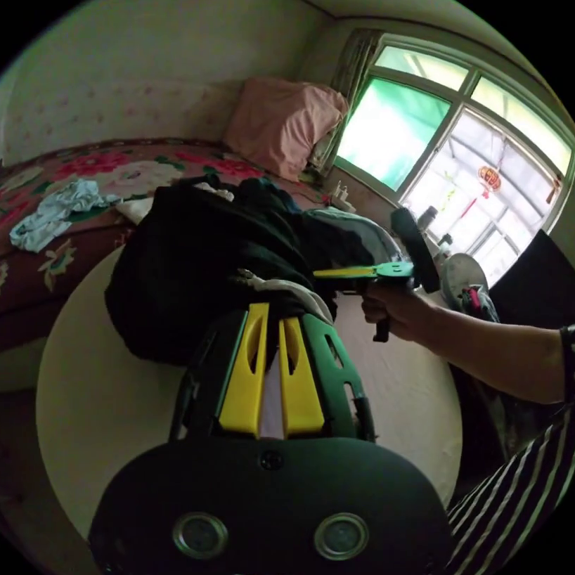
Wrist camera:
hey which is further back, point column 408, row 426 or point column 218, row 453
a) point column 408, row 426
b) point column 218, row 453
a
hey which is further back, point column 371, row 249 or point column 320, row 172
a) point column 371, row 249
b) point column 320, row 172
b
hey which is further back, point column 362, row 203 or point column 119, row 225
a) point column 119, row 225
b) point column 362, row 203
b
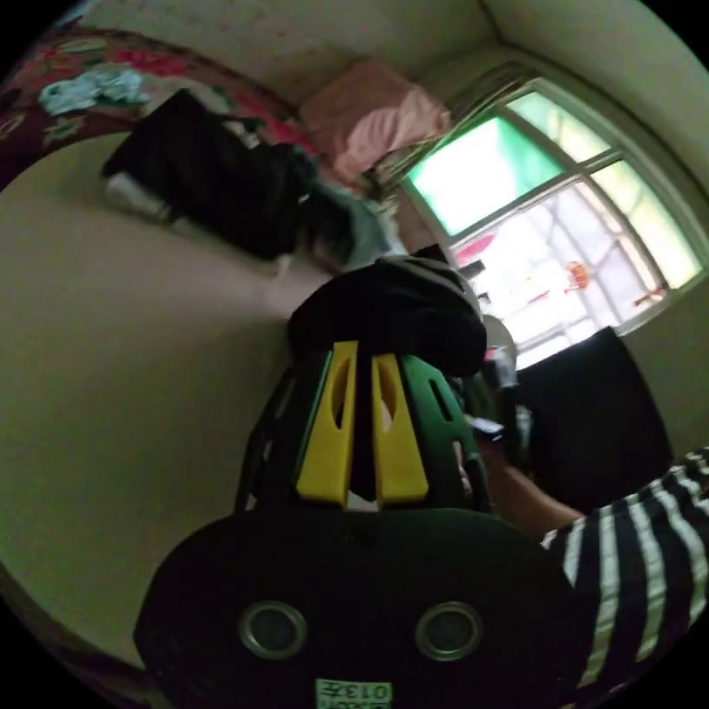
hey which is further back, point column 457, row 154 or point column 230, row 440
a) point column 457, row 154
b) point column 230, row 440
a
hey which is further back, point column 355, row 236 or point column 163, row 385
a) point column 355, row 236
b) point column 163, row 385
a
hey which is further back, point column 192, row 339 or point column 467, row 175
a) point column 467, row 175
b) point column 192, row 339
a
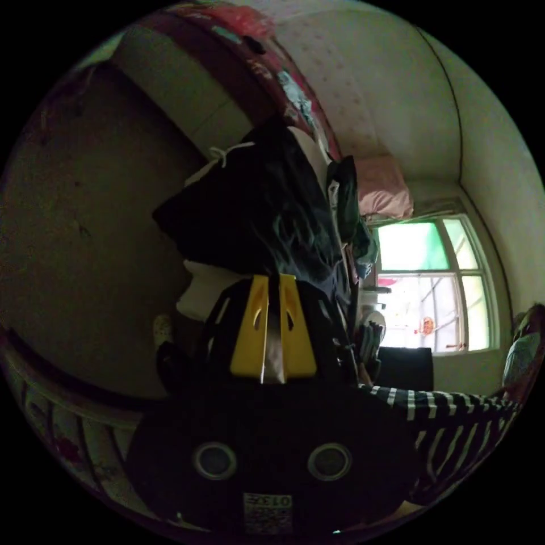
hey which is further back, point column 393, row 204 or point column 148, row 168
a) point column 393, row 204
b) point column 148, row 168
a
hey which is further back, point column 402, row 352 or point column 372, row 179
a) point column 402, row 352
b) point column 372, row 179
b
hey which is further back, point column 336, row 177 or point column 402, row 177
a) point column 402, row 177
b) point column 336, row 177
a
